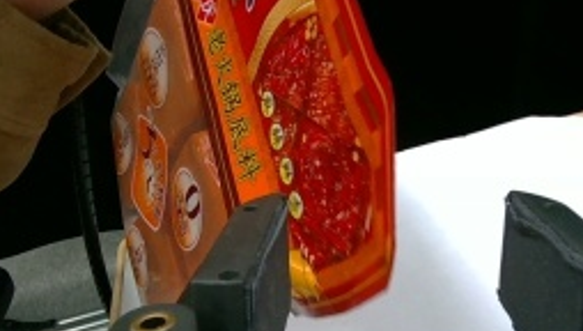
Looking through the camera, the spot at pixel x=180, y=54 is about 0.233 metres away.
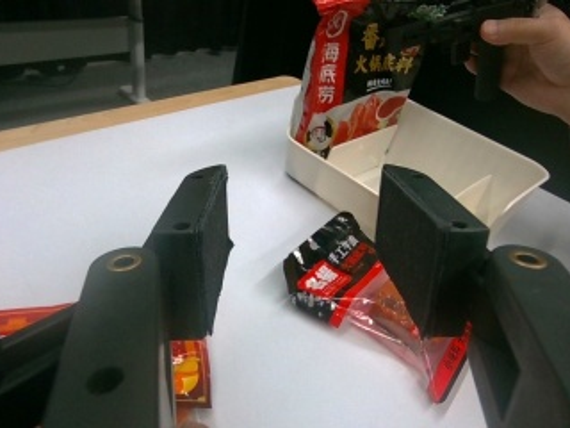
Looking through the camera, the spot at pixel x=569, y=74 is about 0.354 metres away.
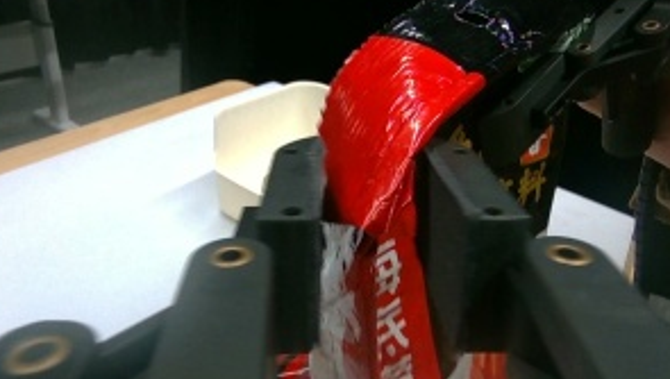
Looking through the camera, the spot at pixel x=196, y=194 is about 0.467 metres away.
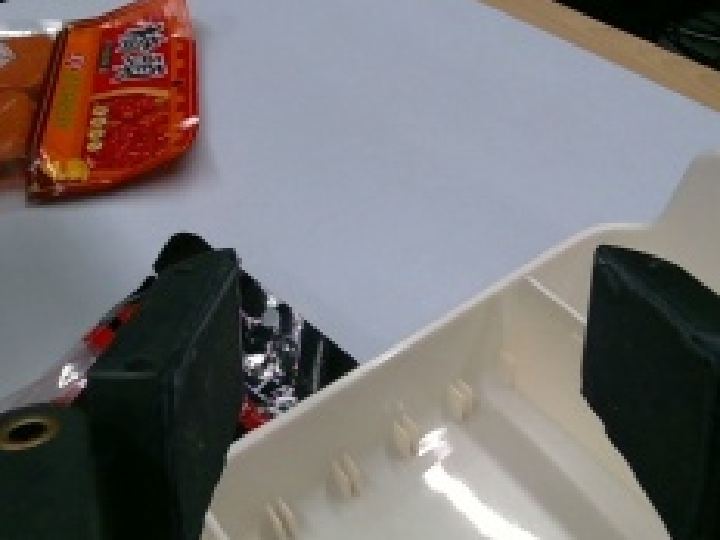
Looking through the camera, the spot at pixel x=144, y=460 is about 0.069 metres away.
